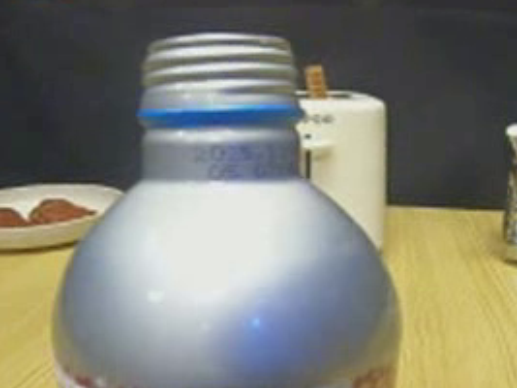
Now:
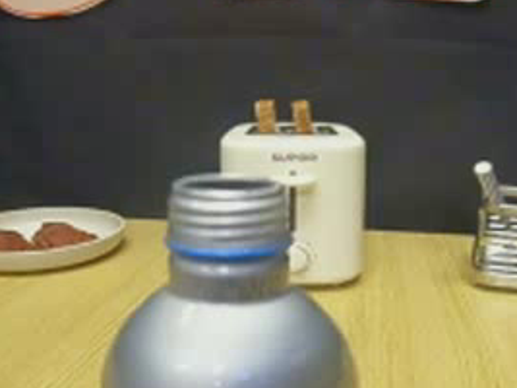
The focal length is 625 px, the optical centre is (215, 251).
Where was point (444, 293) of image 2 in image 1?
[475, 271]
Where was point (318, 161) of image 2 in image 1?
[334, 124]
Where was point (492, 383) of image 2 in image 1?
out of view
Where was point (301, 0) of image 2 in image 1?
out of view
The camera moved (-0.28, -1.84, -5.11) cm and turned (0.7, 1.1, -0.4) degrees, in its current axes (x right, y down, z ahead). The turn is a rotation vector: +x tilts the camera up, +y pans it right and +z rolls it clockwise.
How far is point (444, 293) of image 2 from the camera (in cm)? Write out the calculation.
Same point in image 1: (475, 271)
Lens distortion: too large to triangulate
Estimated depth ~ 57.6 cm
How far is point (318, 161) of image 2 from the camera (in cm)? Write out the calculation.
Same point in image 1: (334, 124)
Lens distortion: too large to triangulate
Estimated depth ~ 58.0 cm
